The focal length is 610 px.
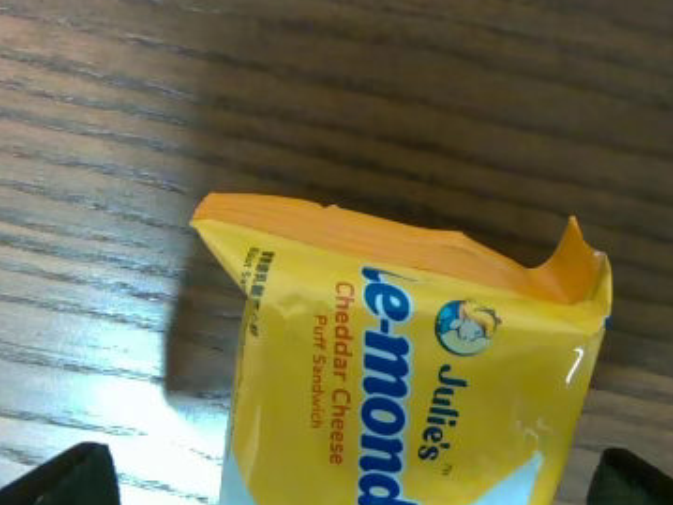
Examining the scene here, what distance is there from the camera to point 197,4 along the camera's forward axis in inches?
3.81

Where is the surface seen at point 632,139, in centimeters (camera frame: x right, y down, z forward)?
(4.8, -1.8, 9.8)

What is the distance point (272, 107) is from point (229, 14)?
1.6cm

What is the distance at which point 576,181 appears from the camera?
0.100m

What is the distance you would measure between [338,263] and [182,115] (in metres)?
0.039

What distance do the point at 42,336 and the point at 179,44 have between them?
0.189 feet

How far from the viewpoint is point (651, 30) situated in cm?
9.5

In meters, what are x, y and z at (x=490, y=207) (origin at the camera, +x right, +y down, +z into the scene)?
(0.026, -0.008, 0.102)

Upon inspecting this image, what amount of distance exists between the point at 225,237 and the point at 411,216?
3.3cm

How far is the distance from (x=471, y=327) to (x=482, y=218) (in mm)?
28

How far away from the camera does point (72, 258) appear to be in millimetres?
107

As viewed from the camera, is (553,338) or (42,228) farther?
(42,228)

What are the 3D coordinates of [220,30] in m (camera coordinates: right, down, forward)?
(-0.018, -0.035, 0.097)

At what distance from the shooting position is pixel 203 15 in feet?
0.318

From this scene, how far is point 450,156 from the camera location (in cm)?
10.0

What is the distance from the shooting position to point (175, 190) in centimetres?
10.4

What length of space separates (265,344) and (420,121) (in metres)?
0.045

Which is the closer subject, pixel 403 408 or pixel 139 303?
pixel 403 408

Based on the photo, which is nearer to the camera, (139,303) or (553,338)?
(553,338)

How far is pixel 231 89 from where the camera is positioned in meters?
0.099

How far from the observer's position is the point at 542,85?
0.319ft
